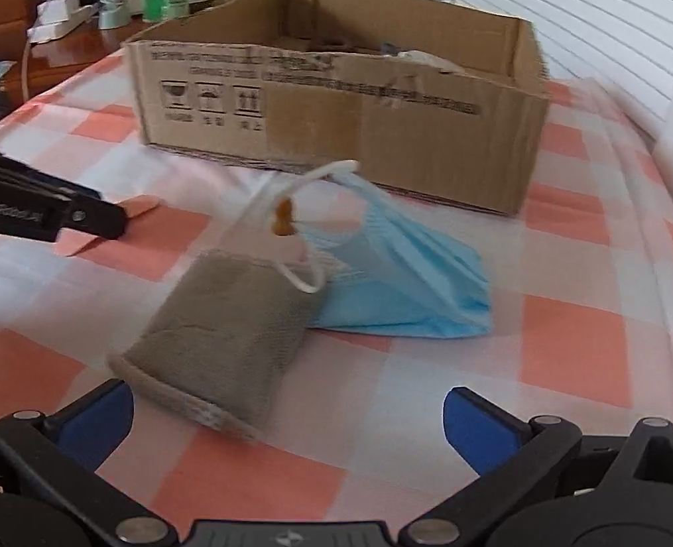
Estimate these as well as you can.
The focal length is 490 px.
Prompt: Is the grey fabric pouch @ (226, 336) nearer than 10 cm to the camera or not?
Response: No.

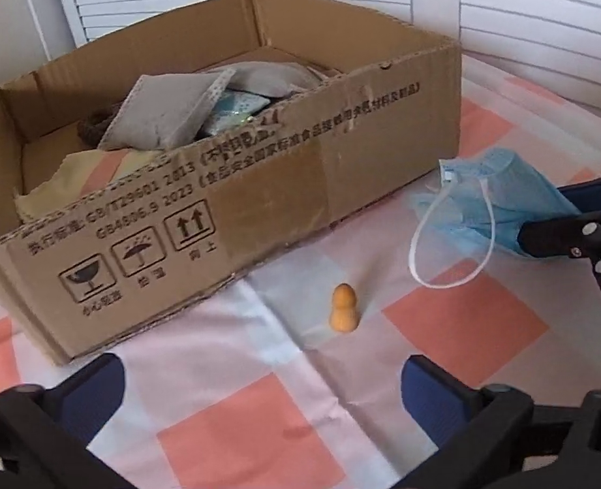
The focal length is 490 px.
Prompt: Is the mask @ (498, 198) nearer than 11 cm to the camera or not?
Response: No.

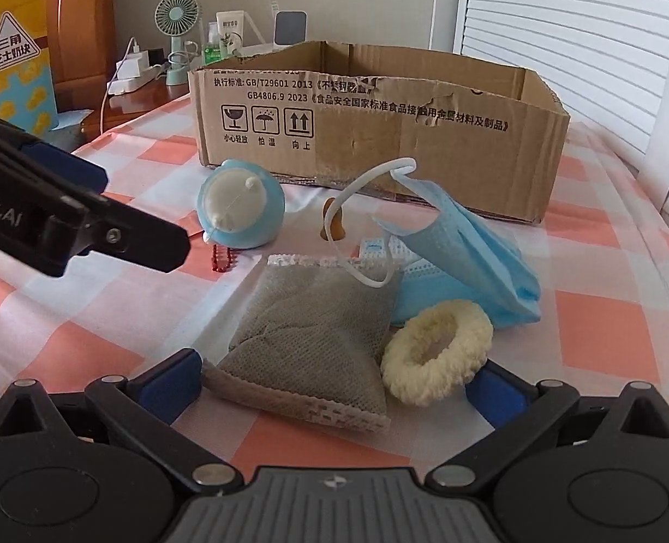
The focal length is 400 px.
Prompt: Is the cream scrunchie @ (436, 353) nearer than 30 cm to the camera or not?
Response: Yes.

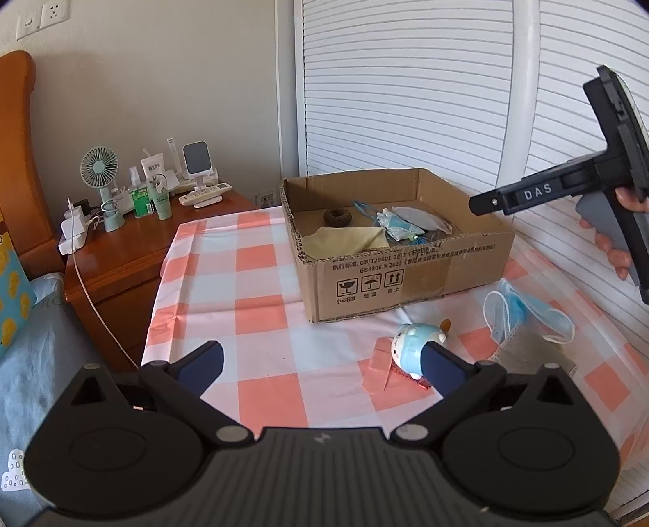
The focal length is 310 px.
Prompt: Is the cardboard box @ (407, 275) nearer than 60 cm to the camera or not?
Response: Yes.

